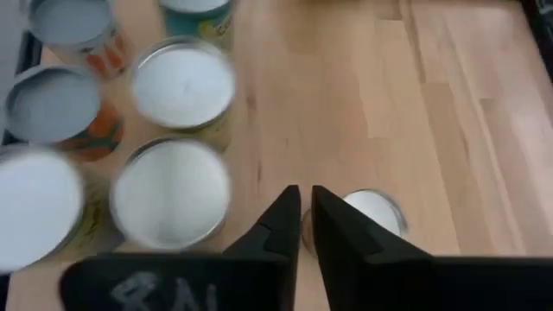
Operator: After turning this image a quarter turn clockwise, is the white-topped can seen at (183,83) below or above the pineapple-labelled can seen at (56,221)?
Robot: below
Operator: To increase the gap between the pineapple-labelled can seen at (56,221) and the white-topped can seen at (183,83) by moving only the pineapple-labelled can seen at (56,221), do I sweep it right or left in the image?
Robot: left
